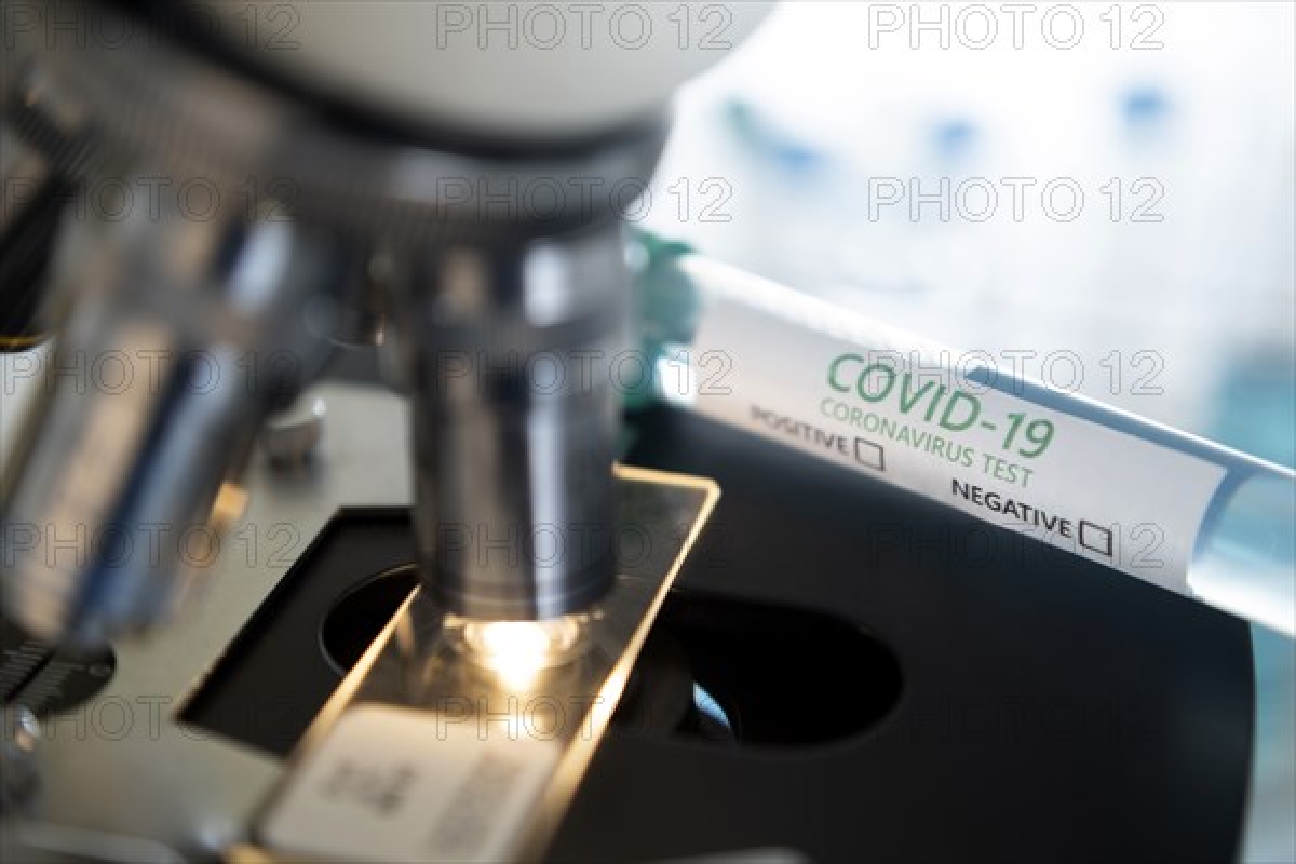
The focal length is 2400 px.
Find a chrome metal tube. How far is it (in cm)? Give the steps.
Pixel: (515, 417)
Edges: (510, 616), (523, 240)
Size in the image = √((523 − 510)² + (616 − 240)²) = 376 px
True size ≈ 3.6 cm
Distance = focal length × true size ÷ size in the image = 2400 × 3.6 ÷ 376 = 23.0 cm
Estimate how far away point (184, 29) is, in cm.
20.6
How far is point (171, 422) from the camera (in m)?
0.216
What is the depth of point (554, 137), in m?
0.212
